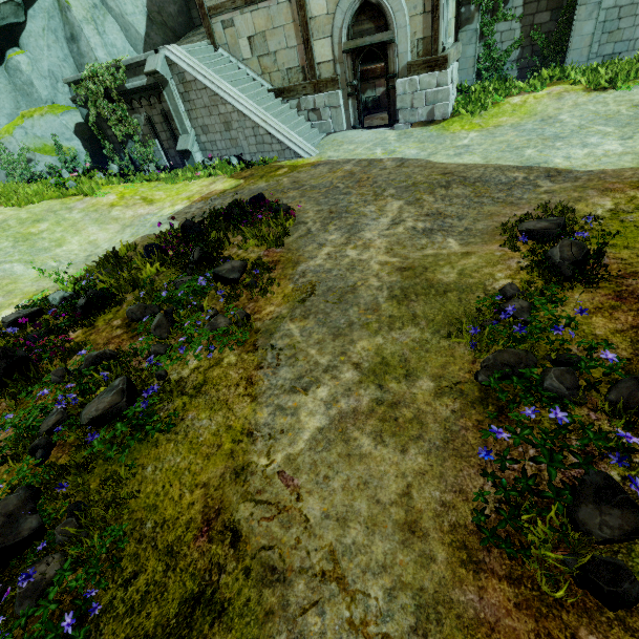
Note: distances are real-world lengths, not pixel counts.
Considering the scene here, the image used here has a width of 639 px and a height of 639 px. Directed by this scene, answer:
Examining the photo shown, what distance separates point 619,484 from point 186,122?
1492 centimetres

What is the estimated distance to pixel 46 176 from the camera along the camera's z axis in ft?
48.0

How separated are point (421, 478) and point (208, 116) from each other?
13.6 metres

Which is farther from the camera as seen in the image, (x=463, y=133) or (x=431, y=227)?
(x=463, y=133)

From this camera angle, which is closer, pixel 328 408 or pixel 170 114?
pixel 328 408

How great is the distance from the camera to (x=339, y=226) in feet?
22.7

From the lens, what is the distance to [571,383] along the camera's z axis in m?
2.95

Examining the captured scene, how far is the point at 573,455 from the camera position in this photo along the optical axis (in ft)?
8.28

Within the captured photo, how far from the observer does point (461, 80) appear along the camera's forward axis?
13.0 m

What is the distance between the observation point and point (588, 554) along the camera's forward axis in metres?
2.04

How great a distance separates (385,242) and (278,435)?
157 inches

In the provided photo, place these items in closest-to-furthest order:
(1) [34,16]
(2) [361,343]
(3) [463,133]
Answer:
(2) [361,343], (3) [463,133], (1) [34,16]

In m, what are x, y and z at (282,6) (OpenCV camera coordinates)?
(-1.24, -10.56, 11.33)

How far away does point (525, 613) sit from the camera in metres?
2.06

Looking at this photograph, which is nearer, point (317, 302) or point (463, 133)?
point (317, 302)

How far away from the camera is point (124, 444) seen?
3.58 metres

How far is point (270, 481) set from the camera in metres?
3.06

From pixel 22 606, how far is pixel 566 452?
4.38 meters

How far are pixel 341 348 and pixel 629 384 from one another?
2.70 metres

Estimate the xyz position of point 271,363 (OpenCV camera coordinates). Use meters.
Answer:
(-0.61, 0.55, 4.22)

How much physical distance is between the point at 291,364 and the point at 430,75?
11.2 m

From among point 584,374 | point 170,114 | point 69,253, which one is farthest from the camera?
point 170,114

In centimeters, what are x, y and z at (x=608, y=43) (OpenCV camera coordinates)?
(1013, -968, 1172)
